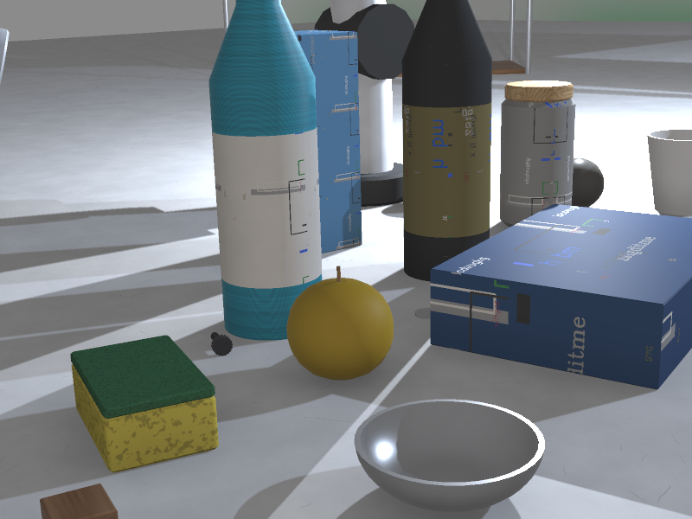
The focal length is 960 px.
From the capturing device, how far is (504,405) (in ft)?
1.928

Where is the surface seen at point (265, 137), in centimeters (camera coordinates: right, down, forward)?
(-5.6, -8.4, 66.4)

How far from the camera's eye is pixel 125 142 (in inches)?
64.46

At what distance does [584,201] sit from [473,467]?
608 mm

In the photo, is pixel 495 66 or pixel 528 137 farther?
pixel 495 66

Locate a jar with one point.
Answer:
(535, 148)

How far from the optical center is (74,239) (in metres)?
1.008

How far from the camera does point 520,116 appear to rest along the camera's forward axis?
3.150 feet

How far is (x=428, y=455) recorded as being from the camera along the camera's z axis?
1.697 ft

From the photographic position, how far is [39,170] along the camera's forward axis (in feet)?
4.587

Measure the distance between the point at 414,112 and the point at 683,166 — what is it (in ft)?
1.207

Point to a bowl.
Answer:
(449, 453)

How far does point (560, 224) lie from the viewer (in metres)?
0.784

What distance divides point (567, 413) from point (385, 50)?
0.609 metres

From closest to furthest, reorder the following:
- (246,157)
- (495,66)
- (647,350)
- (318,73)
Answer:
(647,350)
(246,157)
(318,73)
(495,66)

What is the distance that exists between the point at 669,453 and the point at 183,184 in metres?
0.869

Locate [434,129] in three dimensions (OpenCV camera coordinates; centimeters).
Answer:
(7.3, -10.7, 79.5)

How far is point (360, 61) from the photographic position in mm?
1067

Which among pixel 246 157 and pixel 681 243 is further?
pixel 681 243
